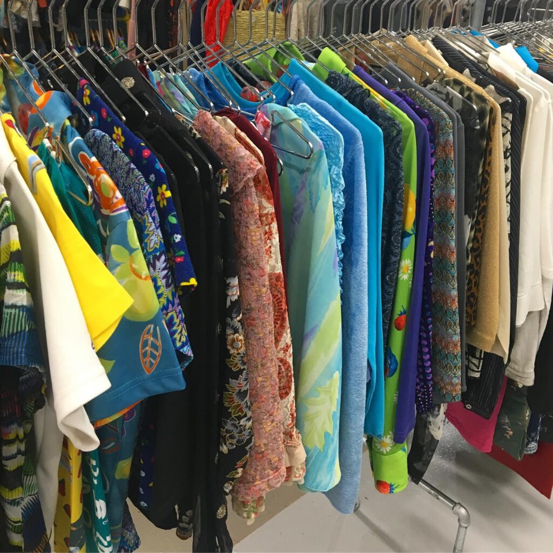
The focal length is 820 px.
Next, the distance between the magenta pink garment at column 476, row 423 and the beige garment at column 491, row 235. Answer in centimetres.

Around 56 cm, point to point.

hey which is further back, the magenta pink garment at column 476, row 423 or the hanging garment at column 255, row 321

The magenta pink garment is farther.

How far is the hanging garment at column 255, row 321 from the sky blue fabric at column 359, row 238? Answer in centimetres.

Approximately 23 cm.

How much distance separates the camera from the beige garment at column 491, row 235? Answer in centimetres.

I'd estimate 154 cm.

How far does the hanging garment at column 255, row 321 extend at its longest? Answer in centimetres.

64 cm.

